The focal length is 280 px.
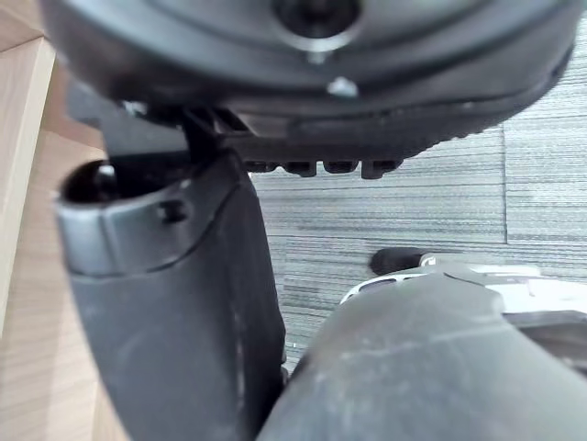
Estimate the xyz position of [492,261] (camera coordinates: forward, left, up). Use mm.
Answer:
(540, -377, -71)

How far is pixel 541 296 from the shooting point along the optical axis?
0.091 metres

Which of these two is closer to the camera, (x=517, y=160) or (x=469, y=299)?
(x=469, y=299)

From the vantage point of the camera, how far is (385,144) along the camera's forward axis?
2.92 inches

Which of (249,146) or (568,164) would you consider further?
(568,164)

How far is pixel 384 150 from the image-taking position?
0.257 feet

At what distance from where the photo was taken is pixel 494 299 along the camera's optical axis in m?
0.082

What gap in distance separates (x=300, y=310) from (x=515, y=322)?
0.628 metres

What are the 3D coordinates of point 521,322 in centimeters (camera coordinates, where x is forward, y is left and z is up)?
(8.2, -6.6, -2.9)

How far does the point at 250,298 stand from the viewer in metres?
0.061

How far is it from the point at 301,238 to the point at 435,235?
301 mm

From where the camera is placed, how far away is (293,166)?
0.104 m

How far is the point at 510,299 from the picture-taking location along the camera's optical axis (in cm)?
8.6

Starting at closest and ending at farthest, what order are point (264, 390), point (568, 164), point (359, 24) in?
point (359, 24)
point (264, 390)
point (568, 164)

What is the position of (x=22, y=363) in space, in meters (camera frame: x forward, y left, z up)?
(0.401, 0.410, -0.205)

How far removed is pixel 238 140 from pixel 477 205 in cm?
61.2

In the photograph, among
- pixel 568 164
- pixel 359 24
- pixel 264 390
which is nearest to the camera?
pixel 359 24

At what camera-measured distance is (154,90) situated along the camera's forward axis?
0.047 metres

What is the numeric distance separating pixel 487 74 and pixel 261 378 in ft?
0.254

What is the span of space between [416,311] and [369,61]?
6.2 centimetres

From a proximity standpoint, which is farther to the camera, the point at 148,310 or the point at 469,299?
the point at 469,299

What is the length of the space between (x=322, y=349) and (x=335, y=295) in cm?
60.0

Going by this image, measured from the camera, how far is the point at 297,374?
7.0cm
